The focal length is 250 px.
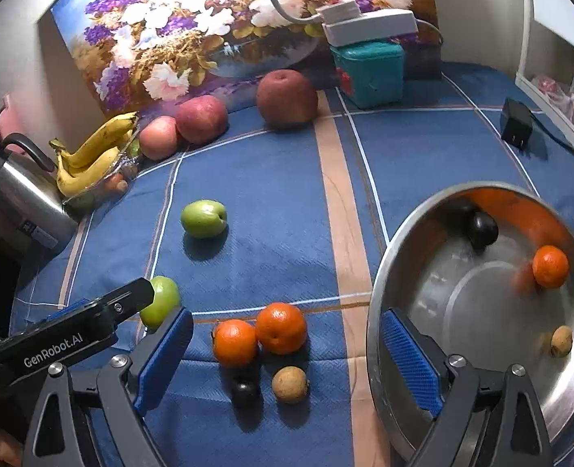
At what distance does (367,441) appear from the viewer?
0.389 ft

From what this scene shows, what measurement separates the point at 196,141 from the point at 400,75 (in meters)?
0.288

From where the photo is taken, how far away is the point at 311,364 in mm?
158

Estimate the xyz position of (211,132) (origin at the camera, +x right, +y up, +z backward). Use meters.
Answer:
(-0.103, 0.139, -0.312)

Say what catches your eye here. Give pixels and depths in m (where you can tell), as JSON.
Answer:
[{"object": "dark plum", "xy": [482, 232], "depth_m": 0.151}, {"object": "table", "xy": [278, 213], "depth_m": 0.228}, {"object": "small brown fruit", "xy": [561, 341]}, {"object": "steel bowl", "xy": [416, 246], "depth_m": 0.161}]

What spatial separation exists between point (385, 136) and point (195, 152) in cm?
24.8

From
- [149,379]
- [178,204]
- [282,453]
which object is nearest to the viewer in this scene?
[149,379]

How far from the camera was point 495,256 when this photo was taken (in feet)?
0.507

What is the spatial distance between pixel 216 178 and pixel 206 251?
0.095m

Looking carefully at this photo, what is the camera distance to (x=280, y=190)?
9.50 inches

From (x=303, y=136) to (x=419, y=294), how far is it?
8.24 inches

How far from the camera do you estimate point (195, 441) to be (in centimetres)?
14.1

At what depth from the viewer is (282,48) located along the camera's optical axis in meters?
0.280

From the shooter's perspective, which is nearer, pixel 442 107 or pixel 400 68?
pixel 400 68

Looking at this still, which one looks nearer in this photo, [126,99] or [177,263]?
[177,263]

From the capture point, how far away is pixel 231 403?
0.155 meters

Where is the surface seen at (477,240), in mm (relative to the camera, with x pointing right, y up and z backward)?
(152, -4, -156)

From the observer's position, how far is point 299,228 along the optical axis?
21.4cm
